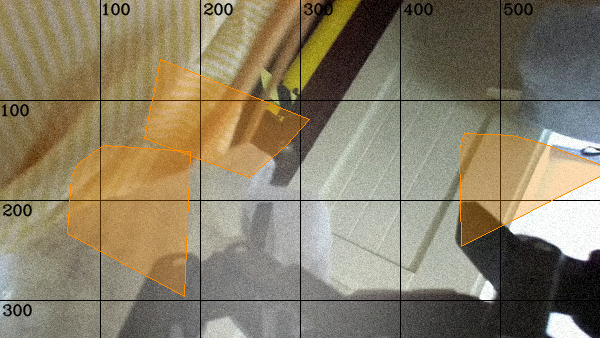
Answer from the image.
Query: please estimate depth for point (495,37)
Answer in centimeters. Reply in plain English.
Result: Maybe 91.5 centimeters.
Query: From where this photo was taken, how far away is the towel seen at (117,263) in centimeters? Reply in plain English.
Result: Its depth is about 16.4 centimeters.
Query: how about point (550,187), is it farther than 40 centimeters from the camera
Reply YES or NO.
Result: YES
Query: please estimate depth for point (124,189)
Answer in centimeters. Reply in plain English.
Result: Somewhere near 22.7 centimeters.
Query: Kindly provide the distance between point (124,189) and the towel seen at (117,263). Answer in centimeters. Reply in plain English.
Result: Around 7.6 centimeters.
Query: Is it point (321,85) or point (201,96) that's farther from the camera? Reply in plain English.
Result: Farther: point (321,85)
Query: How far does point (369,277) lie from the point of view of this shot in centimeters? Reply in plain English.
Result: 73.5 centimeters from the camera.
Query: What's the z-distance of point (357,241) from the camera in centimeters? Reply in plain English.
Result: Somewhere near 78.8 centimeters.
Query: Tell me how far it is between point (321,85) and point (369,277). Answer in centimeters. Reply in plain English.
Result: approx 58.7 centimeters
